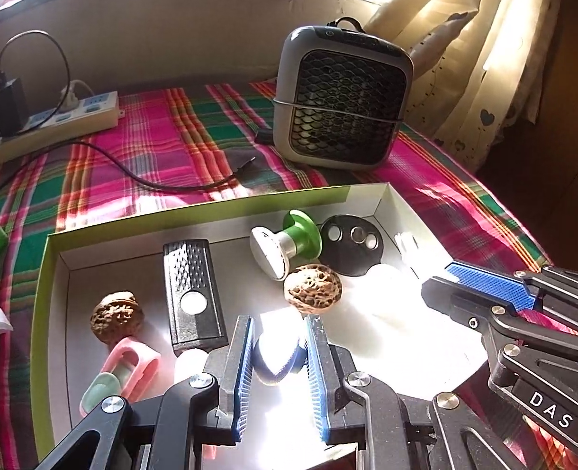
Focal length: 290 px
the charger at (x=40, y=126) distance from the black disc at (x=353, y=245) (centimeters): 36.6
the pink clip at (x=126, y=373) distance from the grey fan heater at (x=338, y=92) (centimeters): 23.8
the black grater-like bar at (x=193, y=291) distance from the shallow green-rimmed white box at (x=193, y=216) (centimeters): 5.0
the point at (x=265, y=102) distance from the point at (x=57, y=158) (centimeters): 28.1
the point at (x=500, y=251) distance from the point at (x=394, y=16) (centimeters): 44.2
the point at (x=423, y=355) distance from the point at (x=367, y=37) (centimeters): 24.1
